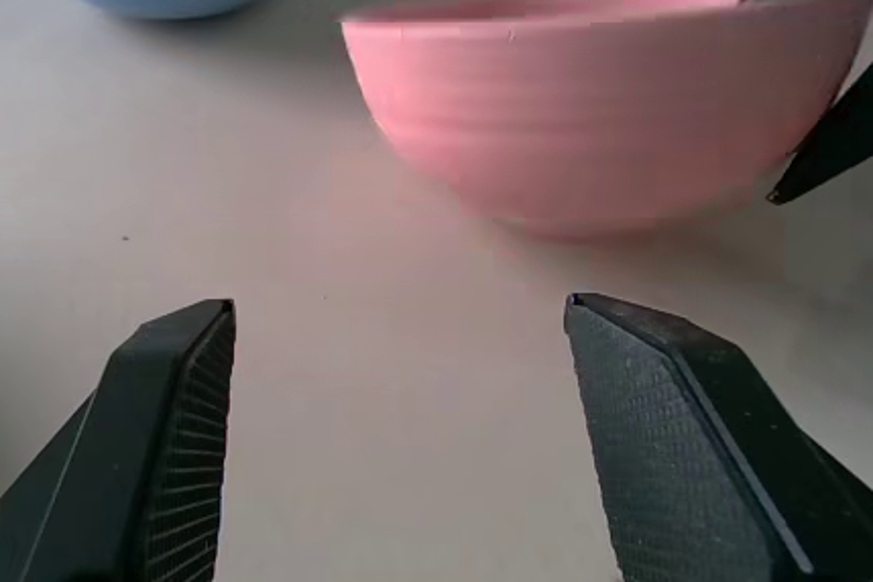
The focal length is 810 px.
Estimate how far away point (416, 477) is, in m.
0.181
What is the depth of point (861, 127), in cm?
19.3
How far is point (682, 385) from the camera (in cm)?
7.2
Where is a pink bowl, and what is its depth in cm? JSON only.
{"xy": [607, 108], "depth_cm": 16.6}
